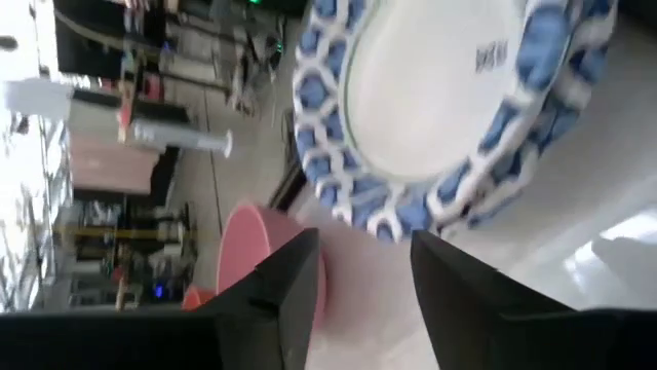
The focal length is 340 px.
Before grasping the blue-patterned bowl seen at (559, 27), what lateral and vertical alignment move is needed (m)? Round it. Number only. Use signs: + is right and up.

(+0.06, +0.07)

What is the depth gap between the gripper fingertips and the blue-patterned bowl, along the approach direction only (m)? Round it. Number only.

0.02

